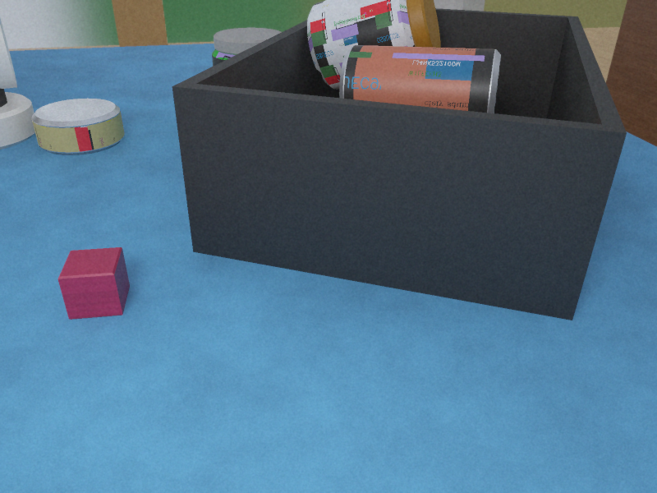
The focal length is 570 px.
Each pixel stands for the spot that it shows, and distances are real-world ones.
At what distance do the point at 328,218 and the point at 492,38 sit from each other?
38.0cm

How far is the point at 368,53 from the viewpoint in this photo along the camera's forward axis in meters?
0.457

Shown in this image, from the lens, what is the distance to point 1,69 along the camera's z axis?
22.04 inches

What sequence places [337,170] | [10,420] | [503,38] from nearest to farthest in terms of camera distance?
1. [10,420]
2. [337,170]
3. [503,38]

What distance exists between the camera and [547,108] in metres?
0.647

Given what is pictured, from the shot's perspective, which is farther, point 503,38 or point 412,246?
point 503,38

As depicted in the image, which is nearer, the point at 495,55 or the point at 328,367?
the point at 328,367

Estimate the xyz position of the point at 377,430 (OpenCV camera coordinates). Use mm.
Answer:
(24, 89, 277)

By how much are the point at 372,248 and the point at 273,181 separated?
76 millimetres

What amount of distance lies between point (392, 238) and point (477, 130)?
0.284 ft

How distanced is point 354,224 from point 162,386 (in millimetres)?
150

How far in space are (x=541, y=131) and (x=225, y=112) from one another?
0.184 m

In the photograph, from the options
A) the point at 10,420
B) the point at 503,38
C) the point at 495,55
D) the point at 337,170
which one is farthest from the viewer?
the point at 503,38

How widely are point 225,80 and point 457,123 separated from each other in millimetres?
173

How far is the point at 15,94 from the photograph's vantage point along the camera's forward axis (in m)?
0.628

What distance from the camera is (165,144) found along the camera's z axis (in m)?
0.602

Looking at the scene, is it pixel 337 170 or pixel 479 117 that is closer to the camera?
pixel 479 117

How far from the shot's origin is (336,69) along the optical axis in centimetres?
53.7

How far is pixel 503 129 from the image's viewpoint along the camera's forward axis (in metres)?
0.308

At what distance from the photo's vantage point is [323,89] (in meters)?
0.623

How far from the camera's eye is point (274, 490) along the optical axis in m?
0.248

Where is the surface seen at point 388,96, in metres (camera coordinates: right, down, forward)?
(0.047, -0.118, 0.450)

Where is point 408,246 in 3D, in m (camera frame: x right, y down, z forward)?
(0.050, 0.000, 0.361)
